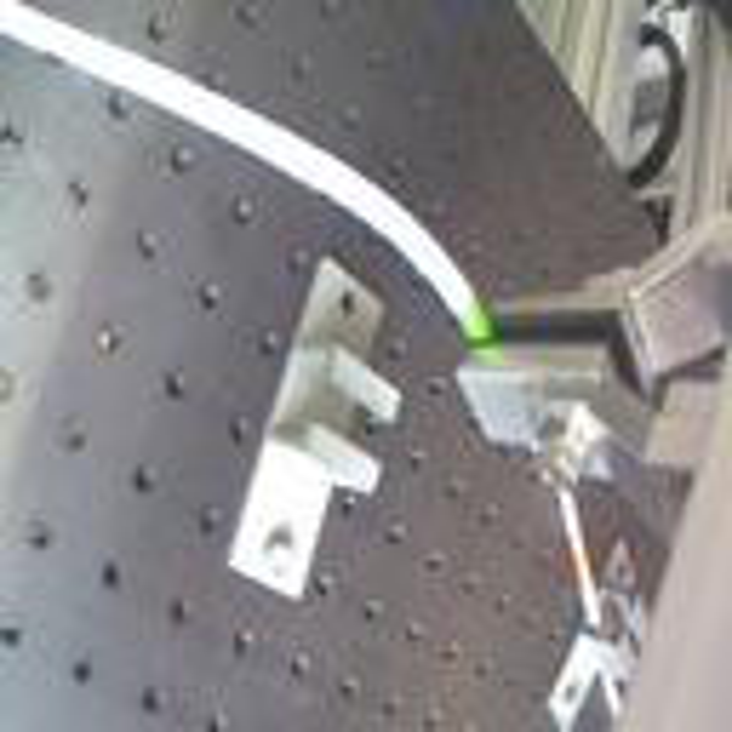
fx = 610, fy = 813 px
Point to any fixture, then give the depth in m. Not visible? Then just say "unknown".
(317, 431), 0.184 meters
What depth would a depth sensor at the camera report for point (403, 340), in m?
0.241 meters
